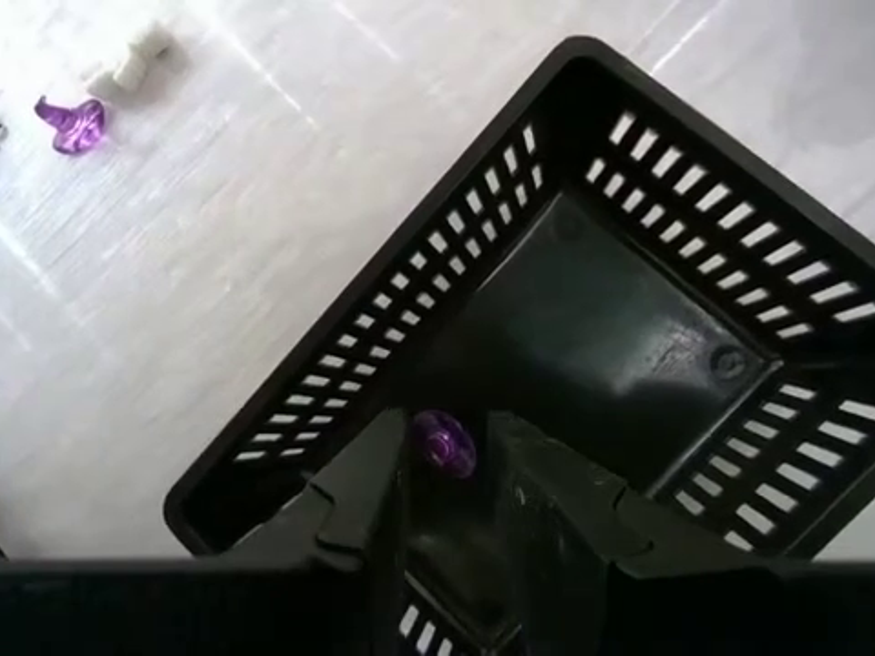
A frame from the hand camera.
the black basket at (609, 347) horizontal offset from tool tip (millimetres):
right: 54
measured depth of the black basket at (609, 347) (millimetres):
178
